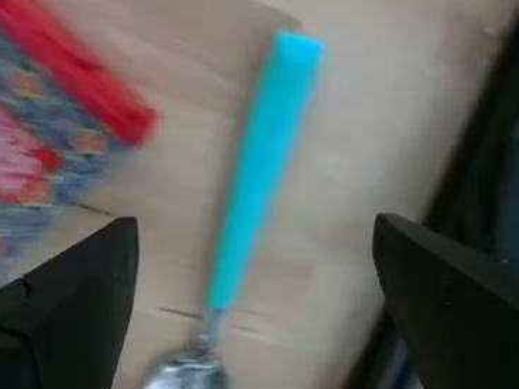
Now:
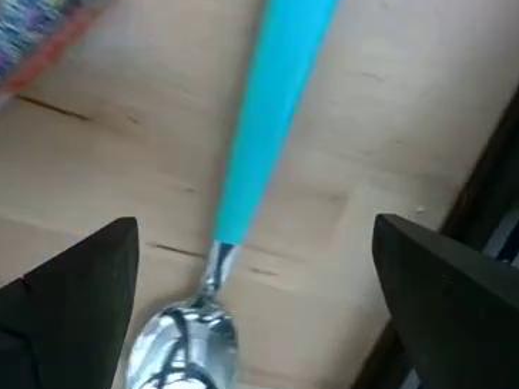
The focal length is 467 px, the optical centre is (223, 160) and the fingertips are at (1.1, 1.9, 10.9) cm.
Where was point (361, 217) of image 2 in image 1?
[324, 286]
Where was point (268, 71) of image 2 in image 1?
[248, 179]
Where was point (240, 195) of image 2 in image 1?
[228, 269]
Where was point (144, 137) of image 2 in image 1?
[156, 226]
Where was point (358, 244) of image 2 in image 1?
[322, 306]
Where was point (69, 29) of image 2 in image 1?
[113, 173]
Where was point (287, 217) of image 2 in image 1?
[266, 284]
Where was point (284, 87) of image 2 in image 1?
[261, 186]
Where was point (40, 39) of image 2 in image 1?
[94, 181]
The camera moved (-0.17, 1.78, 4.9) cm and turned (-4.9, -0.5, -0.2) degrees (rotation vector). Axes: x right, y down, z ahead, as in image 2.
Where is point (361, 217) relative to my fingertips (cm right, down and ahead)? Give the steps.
Same point in image 1: (324, 286)
Lens distortion: small
With the camera's turn undone = (324, 286) rotated by (4.9, 0.5, 0.2) degrees = (326, 245)
Disparity in x = 326 − 361 = -35 px
Pixels from centre = 326 − 223 = 103 px
Depth = (focal length × move right − pixels from centre × move ahead) ÷ disparity = (467 × (-0.17) − 103 × 4.9) ÷ (-35) = (-79.39 − 504.7) ÷ (-35) = -584.09 ÷ (-35) = 16.7 cm
Right of the camera = (x − centre x) × depth ÷ focal length = (361 − 223) × 16.7 ÷ 467 = 4.9 cm
Down from the camera = (y − centre y) × depth ÷ focal length = (217 − 160) × 16.7 ÷ 467 = 2.0 cm
Offset = (right, down, depth) − fingertips = (4.9, 2.0, 16.7) − (1.1, 1.9, 10.9) = (3.8, 0.1, 5.8) cm
Between the fingers? no
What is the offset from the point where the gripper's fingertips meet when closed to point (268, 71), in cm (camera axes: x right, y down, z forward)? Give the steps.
Same point in image 1: (248, 179)
Lens distortion: small
With the camera's turn undone = (248, 179) rotated by (4.9, 0.5, 0.2) degrees = (252, 139)
Disparity in y = 139 − 71 = 68 px
Pixels from centre = 139 − 160 = -21 px
Depth = (focal length × move down − pixels from centre × move ahead) ÷ disparity = (467 × 1.78 − (-21) × 4.9) ÷ 68 = (831.26 − (-102.9)) ÷ 68 = 934.16 ÷ 68 = 13.7 cm
Right of the camera = (x − centre x) × depth ÷ focal length = (268 − 223) × 13.7 ÷ 467 = 1.3 cm
Down from the camera = (y − centre y) × depth ÷ focal length = (71 − 160) × 13.7 ÷ 467 = -2.6 cm
Offset = (right, down, depth) − fingertips = (1.3, -2.6, 13.7) − (1.1, 1.9, 10.9) = (0.2, -4.5, 2.8) cm
Between the fingers? no
